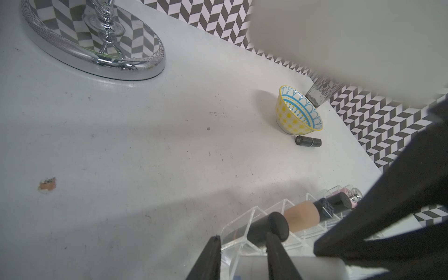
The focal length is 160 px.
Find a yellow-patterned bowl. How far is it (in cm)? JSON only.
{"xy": [293, 100], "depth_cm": 37.7}
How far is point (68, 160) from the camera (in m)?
0.139
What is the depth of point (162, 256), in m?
0.135
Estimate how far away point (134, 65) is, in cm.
21.3
